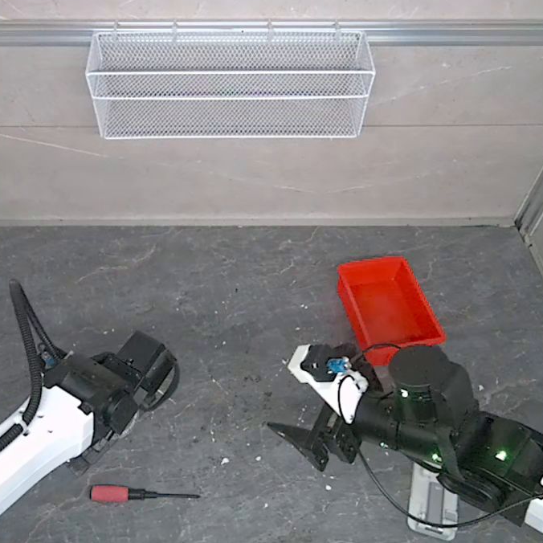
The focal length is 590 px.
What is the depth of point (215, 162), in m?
1.157
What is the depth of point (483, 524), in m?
0.850
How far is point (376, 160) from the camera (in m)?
1.149
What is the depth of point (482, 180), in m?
1.194
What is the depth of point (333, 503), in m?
0.871
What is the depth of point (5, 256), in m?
1.180
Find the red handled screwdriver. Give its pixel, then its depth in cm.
(99, 493), 85.8 cm
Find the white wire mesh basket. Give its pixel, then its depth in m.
(301, 86), 0.912 m
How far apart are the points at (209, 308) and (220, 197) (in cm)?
26.2
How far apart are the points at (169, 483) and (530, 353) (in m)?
0.670
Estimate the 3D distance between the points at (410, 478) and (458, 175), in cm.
61.7
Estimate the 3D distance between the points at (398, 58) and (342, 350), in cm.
57.1
